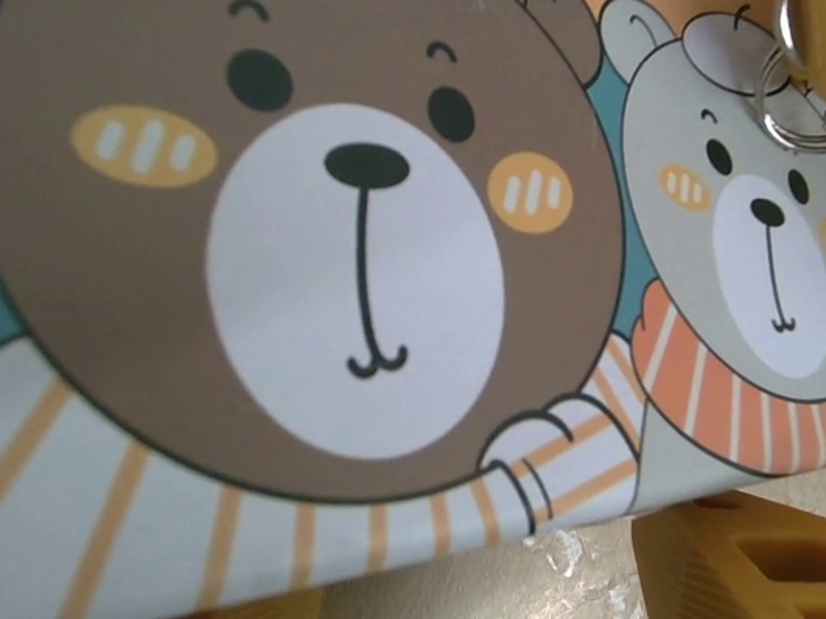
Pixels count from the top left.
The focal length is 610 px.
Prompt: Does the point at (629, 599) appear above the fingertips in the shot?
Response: no

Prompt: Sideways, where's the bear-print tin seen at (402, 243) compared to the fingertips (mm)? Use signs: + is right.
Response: -6

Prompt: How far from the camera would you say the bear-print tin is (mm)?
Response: 46

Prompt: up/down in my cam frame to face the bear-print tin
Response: up

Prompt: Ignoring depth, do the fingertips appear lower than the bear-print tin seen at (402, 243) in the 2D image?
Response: yes

